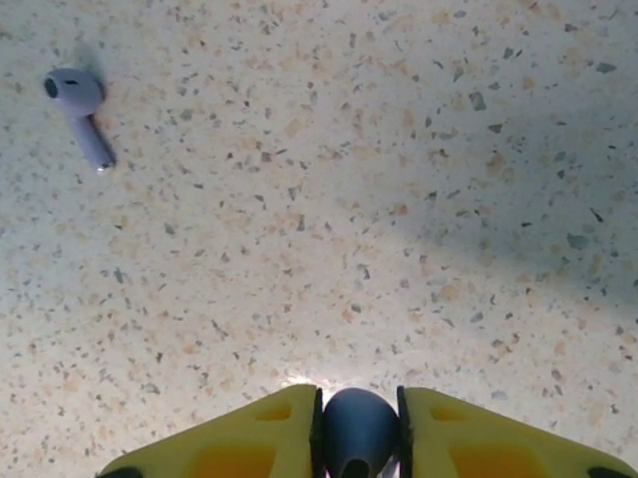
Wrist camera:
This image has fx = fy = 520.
Q: By how much does the camera's distance to the surface at x=402, y=301 exceed its distance to the surface at x=636, y=336?
A: 22 millimetres
Q: Which sits closer to the camera, the surface at x=336, y=252 or the surface at x=566, y=21, in this frame?
A: The surface at x=566, y=21
Q: Which is nearer to the camera, would you say: the surface at x=597, y=342 or the surface at x=151, y=470?
A: The surface at x=151, y=470
